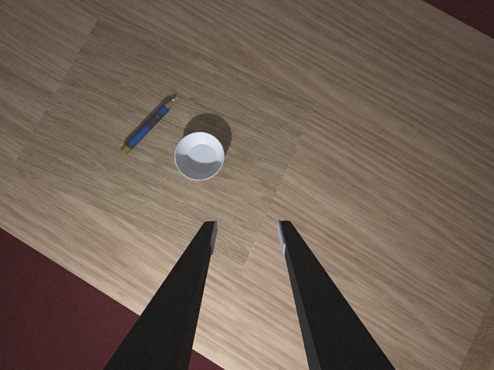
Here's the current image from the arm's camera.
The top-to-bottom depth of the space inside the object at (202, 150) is 21 millimeters.
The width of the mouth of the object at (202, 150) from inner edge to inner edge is 84 millimeters.
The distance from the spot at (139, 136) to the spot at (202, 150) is 116 millimeters.
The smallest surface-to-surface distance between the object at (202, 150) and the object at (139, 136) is 66 millimeters.
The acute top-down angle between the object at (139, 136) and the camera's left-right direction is 49°.
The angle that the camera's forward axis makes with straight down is 5°.
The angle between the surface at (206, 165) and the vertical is 90°.
